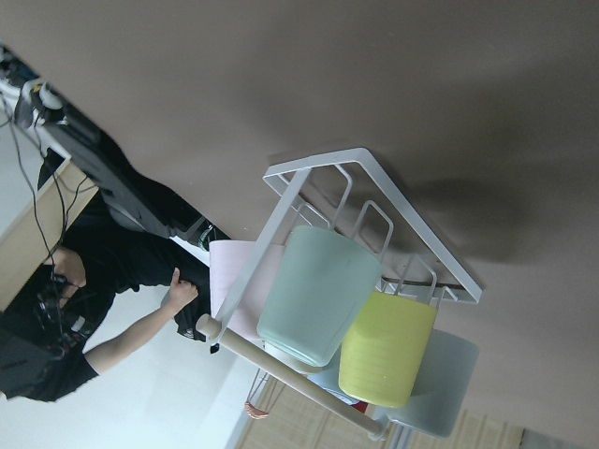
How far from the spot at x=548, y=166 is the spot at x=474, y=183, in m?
The segment joining the spot at x=474, y=183 and the spot at x=548, y=166 has a length of 0.054 m.
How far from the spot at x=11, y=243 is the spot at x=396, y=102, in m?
The segment joining the spot at x=396, y=102 and the spot at x=11, y=243 has a length of 1.050 m.
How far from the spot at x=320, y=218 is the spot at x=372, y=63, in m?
The segment joining the spot at x=372, y=63 and the spot at x=320, y=218 has a length of 0.225 m.
